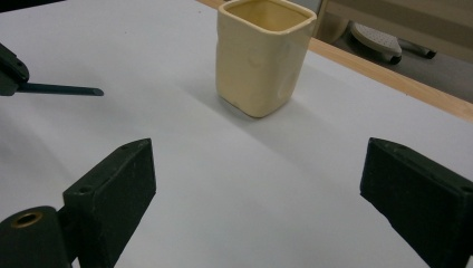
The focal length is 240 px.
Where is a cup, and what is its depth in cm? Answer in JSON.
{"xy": [262, 55], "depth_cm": 22.4}
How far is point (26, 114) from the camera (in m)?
0.268
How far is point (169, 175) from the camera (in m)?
0.230
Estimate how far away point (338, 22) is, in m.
1.634
